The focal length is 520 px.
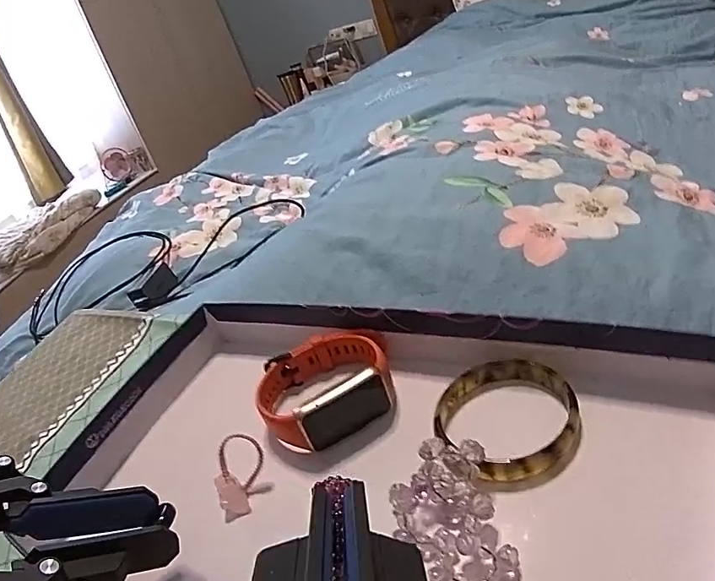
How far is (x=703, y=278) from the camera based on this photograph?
1.140 ft

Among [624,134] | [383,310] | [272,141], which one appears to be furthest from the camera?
[272,141]

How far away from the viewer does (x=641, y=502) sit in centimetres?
15.8

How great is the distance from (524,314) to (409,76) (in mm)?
1124

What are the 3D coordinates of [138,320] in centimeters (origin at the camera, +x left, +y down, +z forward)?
(18.1, 2.1, 40.2)

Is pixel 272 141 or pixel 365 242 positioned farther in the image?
pixel 272 141

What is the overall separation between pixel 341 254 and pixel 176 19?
2535 mm

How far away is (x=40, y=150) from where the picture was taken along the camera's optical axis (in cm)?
213.7

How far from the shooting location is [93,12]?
1.989 m

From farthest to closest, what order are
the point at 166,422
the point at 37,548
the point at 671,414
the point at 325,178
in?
the point at 325,178 > the point at 166,422 > the point at 671,414 > the point at 37,548

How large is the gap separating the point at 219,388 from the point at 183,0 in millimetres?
2810

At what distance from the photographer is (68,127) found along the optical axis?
2.267 m

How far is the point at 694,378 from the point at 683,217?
1.049 ft

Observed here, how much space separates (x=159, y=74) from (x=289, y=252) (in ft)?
7.491

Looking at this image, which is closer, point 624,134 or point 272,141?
point 624,134

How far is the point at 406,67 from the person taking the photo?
1.459 metres

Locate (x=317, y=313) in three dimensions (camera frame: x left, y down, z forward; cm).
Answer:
(2.1, 1.2, 27.8)

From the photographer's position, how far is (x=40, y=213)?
2.058 metres

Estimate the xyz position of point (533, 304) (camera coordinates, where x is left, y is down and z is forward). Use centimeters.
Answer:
(-14.0, 0.8, 39.8)

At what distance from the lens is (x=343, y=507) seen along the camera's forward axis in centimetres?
10.6

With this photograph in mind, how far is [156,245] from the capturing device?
2.730 ft

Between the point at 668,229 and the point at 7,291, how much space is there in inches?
86.61

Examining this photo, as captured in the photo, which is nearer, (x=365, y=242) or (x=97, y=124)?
(x=365, y=242)
